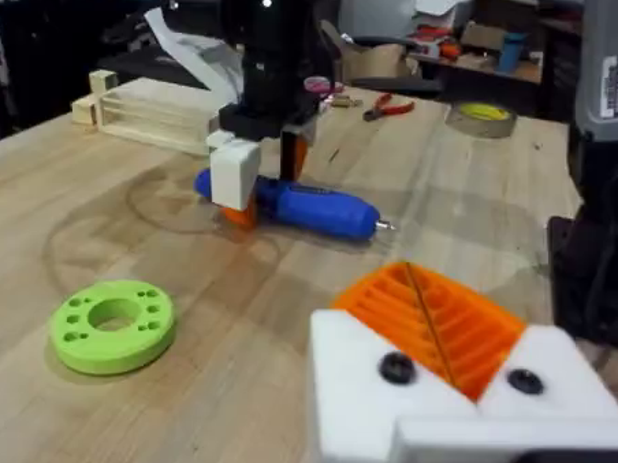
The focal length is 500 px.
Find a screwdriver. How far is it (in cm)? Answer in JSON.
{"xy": [326, 212], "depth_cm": 49.6}
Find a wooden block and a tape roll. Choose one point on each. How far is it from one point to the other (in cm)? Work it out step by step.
Wooden block: pixel (104, 78), depth ≈ 75.8 cm
Tape roll: pixel (480, 119), depth ≈ 78.9 cm
Offset across the image ≈ 58.7 cm
Depth offset = 78.9 - 75.8 = 3.1 cm
Straight-line distance = √(offset across the image² + depth offset²) = √(58.7² + 3.1²) = 58.8 cm
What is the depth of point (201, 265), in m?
0.466
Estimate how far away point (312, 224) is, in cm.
50.8
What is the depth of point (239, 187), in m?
0.451
